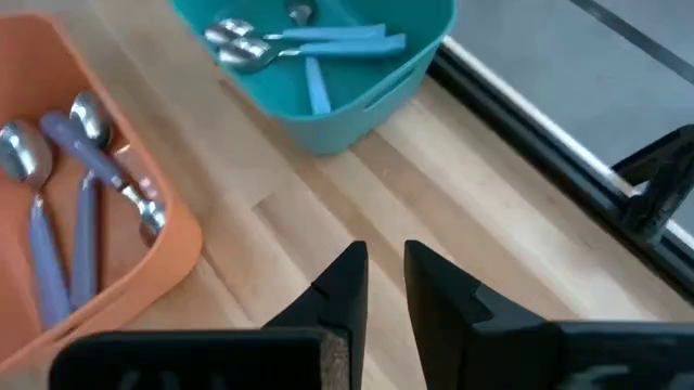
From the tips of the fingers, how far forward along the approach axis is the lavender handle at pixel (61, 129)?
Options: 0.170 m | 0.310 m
0.170 m
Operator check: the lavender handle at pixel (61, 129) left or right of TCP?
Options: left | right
left
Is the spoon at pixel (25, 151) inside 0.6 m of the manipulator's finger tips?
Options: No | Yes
Yes
